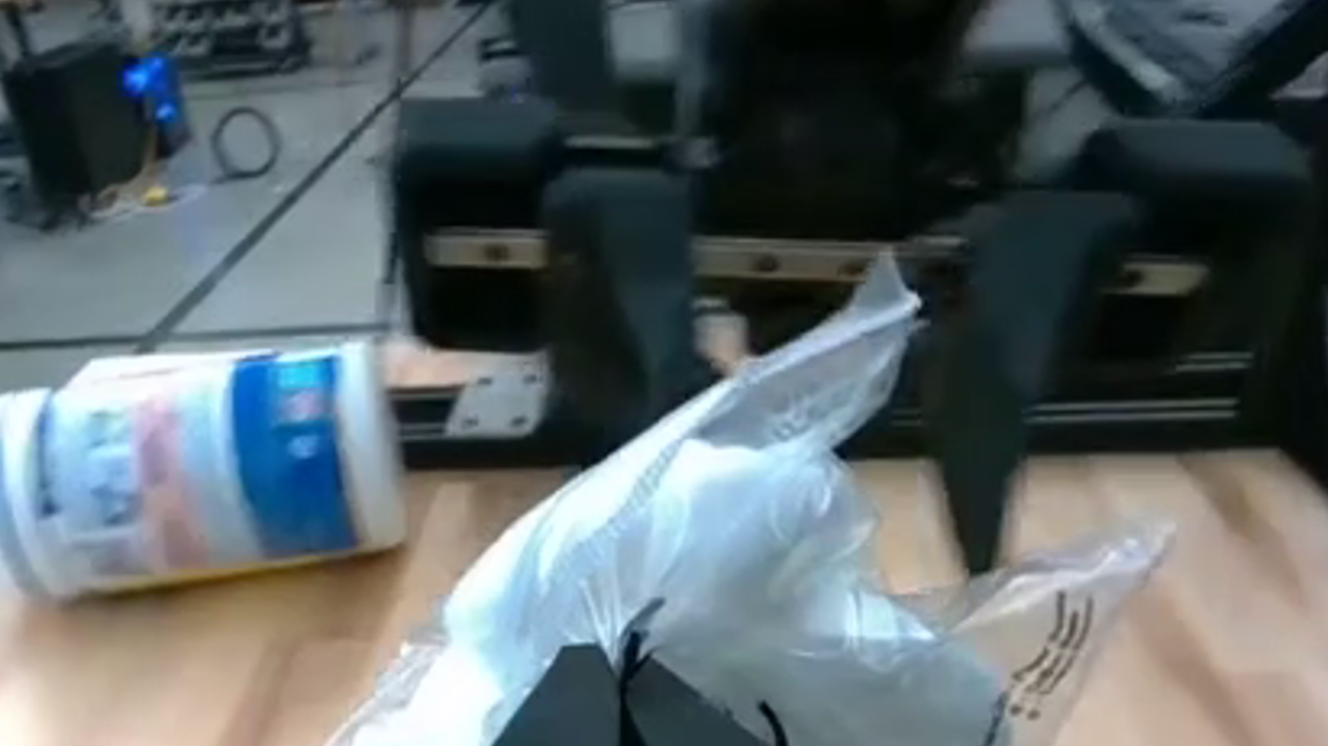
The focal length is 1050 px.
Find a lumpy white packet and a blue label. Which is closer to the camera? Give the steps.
Lumpy white packet: at (767, 569), depth ≈ 11.0 cm
Blue label: at (298, 456), depth ≈ 48.6 cm
Depths: 11.0 < 48.6
Closer to the camera: lumpy white packet
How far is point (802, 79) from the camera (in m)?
0.219
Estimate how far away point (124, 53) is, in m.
4.137
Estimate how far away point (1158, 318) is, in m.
0.232
